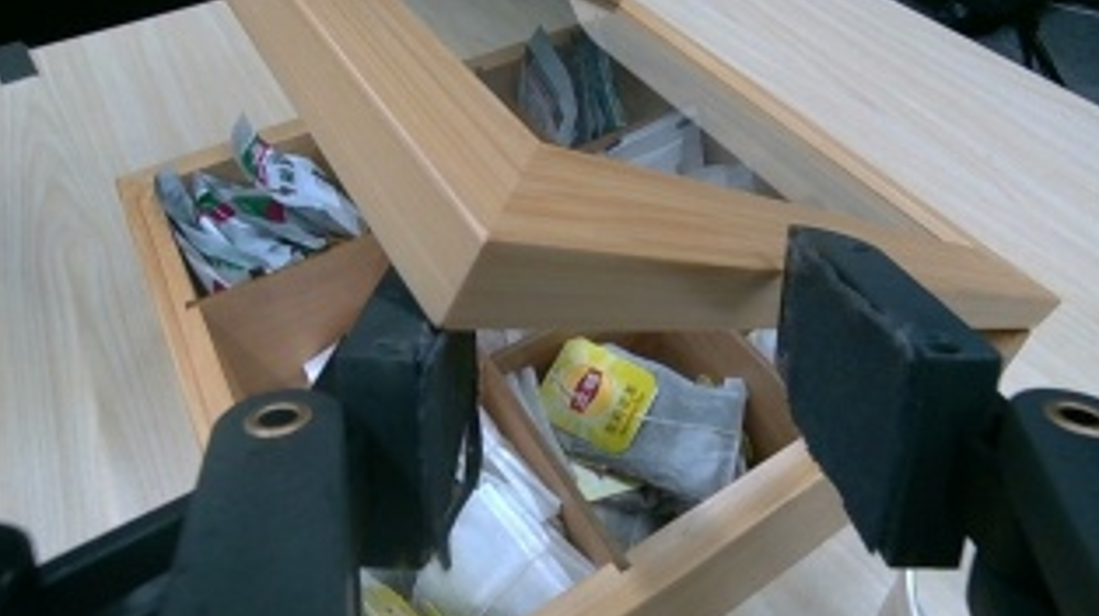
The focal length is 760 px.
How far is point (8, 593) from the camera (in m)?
0.053
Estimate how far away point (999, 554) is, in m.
0.065
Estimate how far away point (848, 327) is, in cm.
7.7
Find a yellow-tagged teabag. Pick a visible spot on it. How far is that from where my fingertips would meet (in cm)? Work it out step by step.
Where the fingertips would meet: pixel (622, 277), depth ≈ 11.2 cm
Yellow-tagged teabag: pixel (596, 383), depth ≈ 23.3 cm
Ahead = object depth - fingertip depth = 23.3 - 11.2 = 12.1 cm
Right of the fingertips ≈ 0.2 cm
Down from the fingertips ≈ 3.9 cm
Distance = √(ahead² + right² + down²) = √(12.1² + 0.2² + 3.9²) = 12.7 cm
